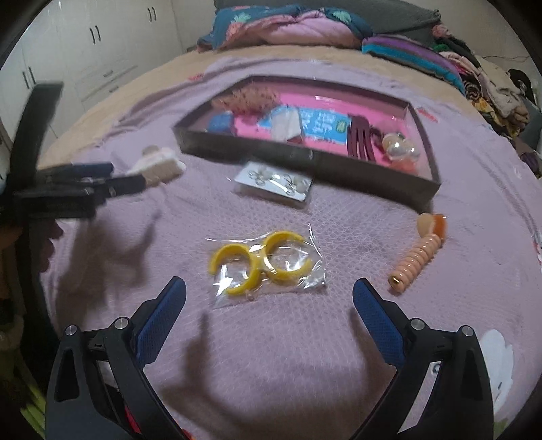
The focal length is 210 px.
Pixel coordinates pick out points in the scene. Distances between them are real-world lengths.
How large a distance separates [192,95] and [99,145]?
0.781ft

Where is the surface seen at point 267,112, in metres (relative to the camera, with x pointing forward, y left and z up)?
(0.284, 0.002, 0.166)

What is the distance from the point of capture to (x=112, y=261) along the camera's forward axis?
157 mm

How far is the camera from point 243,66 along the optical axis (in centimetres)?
46.2

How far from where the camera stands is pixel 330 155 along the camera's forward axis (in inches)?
6.59

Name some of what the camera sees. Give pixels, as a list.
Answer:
- rumpled pink-and-teal quilt (280, 28)

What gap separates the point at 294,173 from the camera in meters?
0.190

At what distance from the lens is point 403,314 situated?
70 millimetres

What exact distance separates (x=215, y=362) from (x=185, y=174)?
0.185 meters

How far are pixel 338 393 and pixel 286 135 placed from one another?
244 mm

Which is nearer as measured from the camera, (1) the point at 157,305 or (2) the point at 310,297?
(1) the point at 157,305

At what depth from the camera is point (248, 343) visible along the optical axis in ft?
0.384

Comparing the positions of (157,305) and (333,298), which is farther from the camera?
(333,298)

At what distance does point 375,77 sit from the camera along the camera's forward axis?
41.0 cm

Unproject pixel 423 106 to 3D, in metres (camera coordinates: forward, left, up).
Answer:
(0.310, -0.341, 0.256)

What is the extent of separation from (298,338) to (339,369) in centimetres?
3.5

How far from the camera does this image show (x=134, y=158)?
9.78 inches

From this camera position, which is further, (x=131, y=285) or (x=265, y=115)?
(x=265, y=115)
